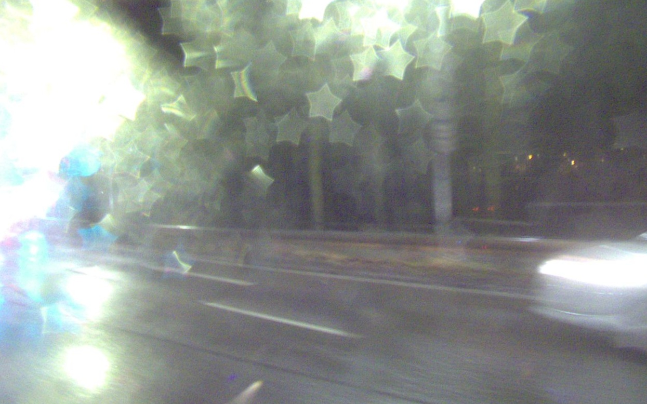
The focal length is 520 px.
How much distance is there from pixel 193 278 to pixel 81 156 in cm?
2811

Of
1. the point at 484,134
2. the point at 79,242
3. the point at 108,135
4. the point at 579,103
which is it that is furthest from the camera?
the point at 108,135

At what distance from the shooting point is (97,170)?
32690 mm

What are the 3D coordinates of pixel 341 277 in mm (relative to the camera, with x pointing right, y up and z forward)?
(357, -1454, 10379)

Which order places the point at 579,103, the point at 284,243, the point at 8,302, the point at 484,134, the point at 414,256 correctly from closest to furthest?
the point at 414,256
the point at 284,243
the point at 484,134
the point at 579,103
the point at 8,302

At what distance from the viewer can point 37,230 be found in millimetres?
30061

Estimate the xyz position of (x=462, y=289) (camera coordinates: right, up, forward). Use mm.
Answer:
(2273, -1396, 8719)

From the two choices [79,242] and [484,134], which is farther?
[79,242]

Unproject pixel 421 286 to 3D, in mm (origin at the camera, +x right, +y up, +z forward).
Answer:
(1701, -1449, 9235)

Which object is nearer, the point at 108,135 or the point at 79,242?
the point at 79,242

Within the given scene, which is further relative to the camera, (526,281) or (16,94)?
(16,94)

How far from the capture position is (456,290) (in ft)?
28.8

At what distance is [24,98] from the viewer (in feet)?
99.6

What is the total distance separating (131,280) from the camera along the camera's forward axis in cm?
1006

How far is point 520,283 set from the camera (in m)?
8.34

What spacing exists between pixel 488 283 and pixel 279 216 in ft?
40.3

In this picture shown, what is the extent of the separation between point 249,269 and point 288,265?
2.95ft

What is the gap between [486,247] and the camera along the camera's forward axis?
363 inches

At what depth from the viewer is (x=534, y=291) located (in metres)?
8.12

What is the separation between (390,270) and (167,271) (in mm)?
4899

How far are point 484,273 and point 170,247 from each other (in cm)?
1009

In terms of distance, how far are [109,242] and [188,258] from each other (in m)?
6.57

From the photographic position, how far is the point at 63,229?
26486 millimetres
